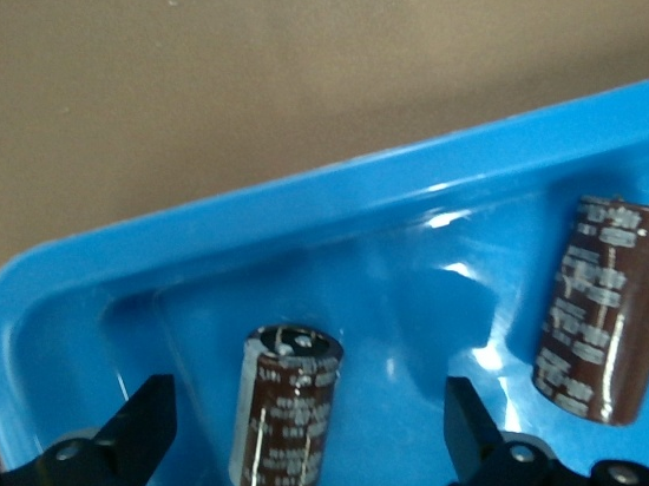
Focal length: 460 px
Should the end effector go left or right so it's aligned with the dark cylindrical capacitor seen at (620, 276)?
Right.
